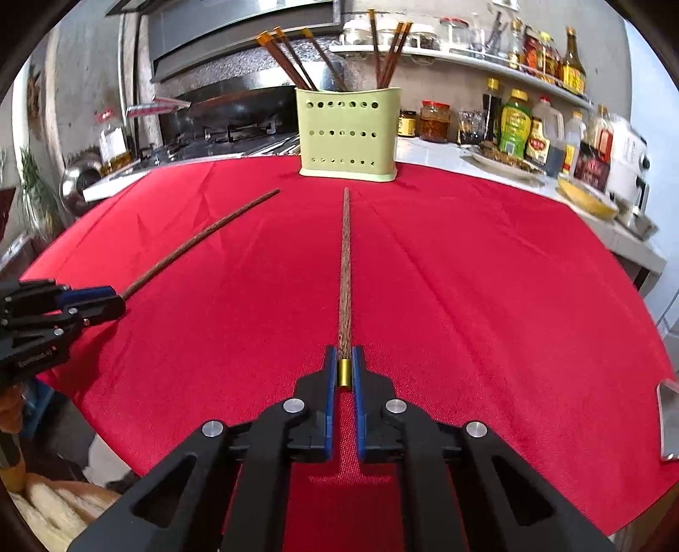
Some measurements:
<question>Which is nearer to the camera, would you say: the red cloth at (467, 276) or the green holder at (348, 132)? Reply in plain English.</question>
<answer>Pretty sure it's the red cloth.</answer>
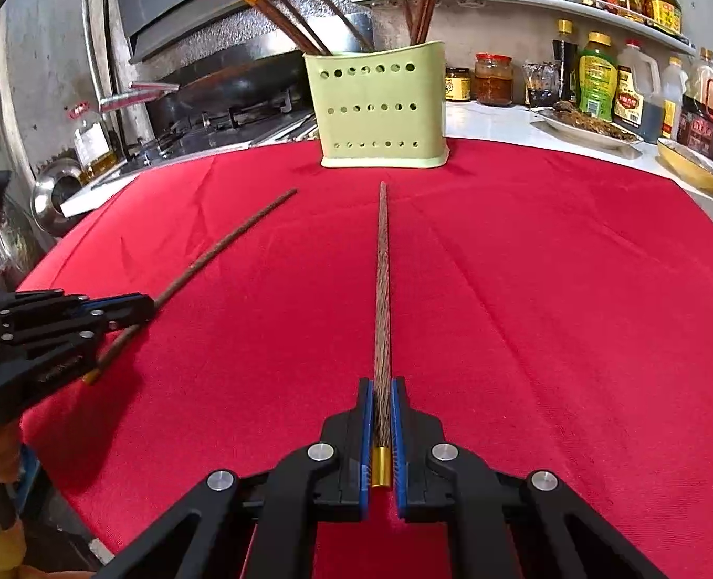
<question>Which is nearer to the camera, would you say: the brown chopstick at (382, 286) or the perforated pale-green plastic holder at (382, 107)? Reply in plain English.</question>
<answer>Pretty sure it's the brown chopstick.</answer>
